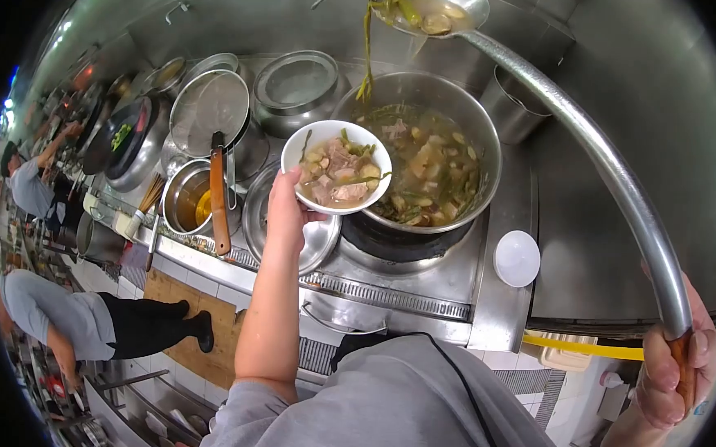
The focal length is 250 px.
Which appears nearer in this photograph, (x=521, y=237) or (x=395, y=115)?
(x=395, y=115)

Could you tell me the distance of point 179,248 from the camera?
750 mm

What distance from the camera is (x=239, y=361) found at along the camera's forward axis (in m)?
0.32

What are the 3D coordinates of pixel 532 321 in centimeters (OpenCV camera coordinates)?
(55.0, 31.4, 61.4)

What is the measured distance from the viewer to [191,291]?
57.72 inches

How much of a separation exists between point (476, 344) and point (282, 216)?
27.60 inches

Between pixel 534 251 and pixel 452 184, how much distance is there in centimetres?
41.6

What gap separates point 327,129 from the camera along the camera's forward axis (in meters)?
0.42

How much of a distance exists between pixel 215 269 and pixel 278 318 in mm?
544

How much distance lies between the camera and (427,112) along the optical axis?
0.60 metres

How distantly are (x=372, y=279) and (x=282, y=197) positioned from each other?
518mm

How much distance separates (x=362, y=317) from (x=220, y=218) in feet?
1.52

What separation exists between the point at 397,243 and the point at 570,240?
57.6cm

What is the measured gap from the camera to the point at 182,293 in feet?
4.78

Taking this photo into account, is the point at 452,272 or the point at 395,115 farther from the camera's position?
the point at 452,272

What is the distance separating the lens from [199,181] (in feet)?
2.35

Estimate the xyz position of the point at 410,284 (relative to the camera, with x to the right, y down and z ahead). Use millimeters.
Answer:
(166, 195, 782)

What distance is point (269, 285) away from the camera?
336 millimetres

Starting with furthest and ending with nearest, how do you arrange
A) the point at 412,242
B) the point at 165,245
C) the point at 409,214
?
the point at 165,245 > the point at 412,242 > the point at 409,214

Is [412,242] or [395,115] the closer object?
[395,115]

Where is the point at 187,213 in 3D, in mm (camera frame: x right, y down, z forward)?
(-583, -34, 714)

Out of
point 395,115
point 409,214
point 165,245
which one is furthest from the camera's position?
point 165,245

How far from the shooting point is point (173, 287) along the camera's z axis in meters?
1.46
